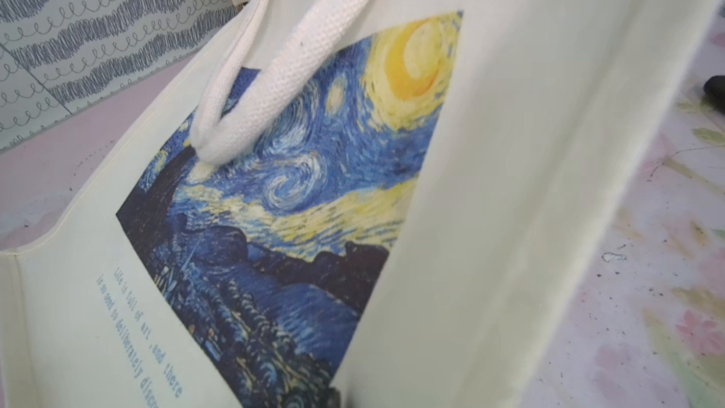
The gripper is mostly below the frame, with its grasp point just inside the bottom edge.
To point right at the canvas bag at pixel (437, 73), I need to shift 0.024 metres to the right and 0.075 metres up.
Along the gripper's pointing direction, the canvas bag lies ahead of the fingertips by 0.055 metres.
